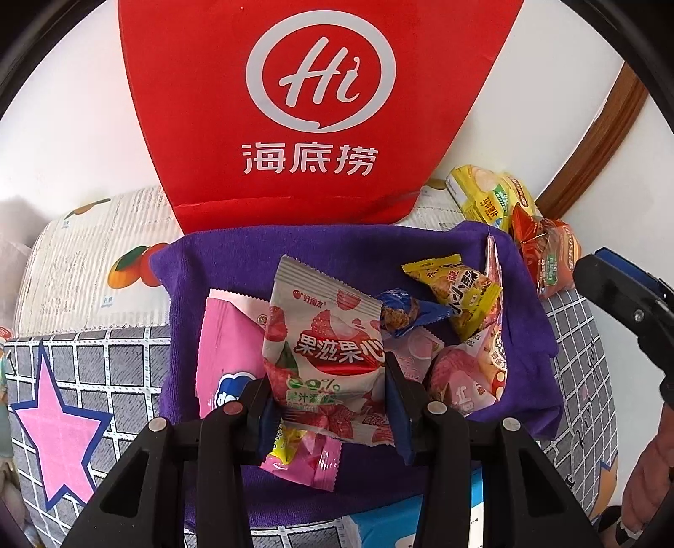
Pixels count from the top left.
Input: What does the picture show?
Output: A black gripper is over colourful snack packets on a purple cloth, with a large red item bearing a white logo behind them.
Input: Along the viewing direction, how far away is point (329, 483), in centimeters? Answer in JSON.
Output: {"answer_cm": 14.0}
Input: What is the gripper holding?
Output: It is holding a white and pink snack packet with fruit pictures on it.
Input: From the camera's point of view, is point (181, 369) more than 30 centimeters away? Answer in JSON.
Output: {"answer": false}
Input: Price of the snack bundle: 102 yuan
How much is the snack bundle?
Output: The snack bundle costs 102 yuan.
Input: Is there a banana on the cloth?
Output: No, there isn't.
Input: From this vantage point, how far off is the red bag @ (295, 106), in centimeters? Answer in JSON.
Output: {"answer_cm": 12.2}
